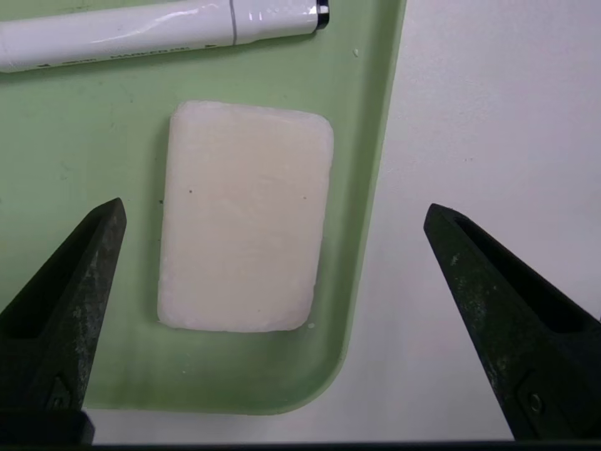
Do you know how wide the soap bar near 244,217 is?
5.9cm.
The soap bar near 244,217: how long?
8.4cm.
